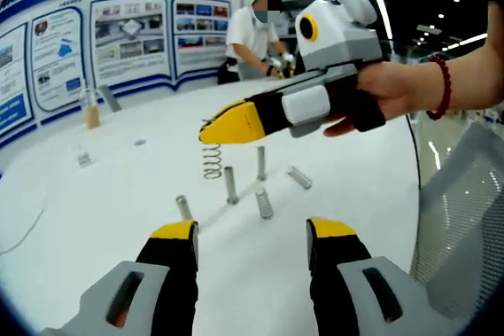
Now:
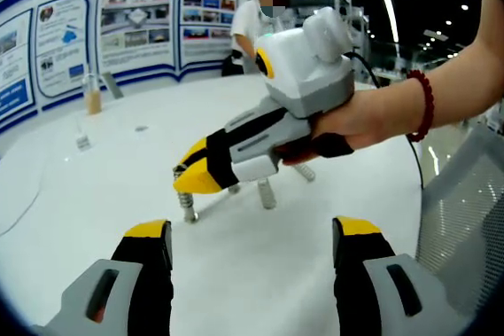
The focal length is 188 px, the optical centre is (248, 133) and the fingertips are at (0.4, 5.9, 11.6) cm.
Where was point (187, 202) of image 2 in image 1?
[186, 216]
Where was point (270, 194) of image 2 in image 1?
[267, 204]
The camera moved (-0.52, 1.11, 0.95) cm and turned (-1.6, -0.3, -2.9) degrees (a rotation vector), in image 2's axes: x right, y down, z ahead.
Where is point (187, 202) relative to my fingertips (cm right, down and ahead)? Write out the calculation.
Match in image 1: (186, 216)
Lens distortion: too large to triangulate
Estimated depth ≈ 18.5 cm
Right of the camera ≈ -6.6 cm
Down from the camera ≈ 7.5 cm
Offset = (right, down, depth) - fingertips = (-6.6, 7.5, 18.5) - (0.4, 5.9, 11.6) = (-7.0, 1.6, 6.9) cm
Would closing now pinch that exact spot? no
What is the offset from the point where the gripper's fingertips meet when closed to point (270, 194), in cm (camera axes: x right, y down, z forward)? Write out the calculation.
Match in image 1: (267, 204)
Lens distortion: small
Corrected for the turn = (267, 204) rotated by (1.6, 0.3, 2.9) degrees = (264, 199)
Shift in x = 264 - 270 = -6 px, too small to triangulate
Estimated depth ≈ 23.7 cm
Right of the camera ≈ 2.9 cm
Down from the camera ≈ 8.1 cm
Offset = (right, down, depth) - fingertips = (2.9, 8.1, 23.7) - (0.4, 5.9, 11.6) = (2.5, 2.2, 12.1) cm
Would closing now pinch that exact spot? no
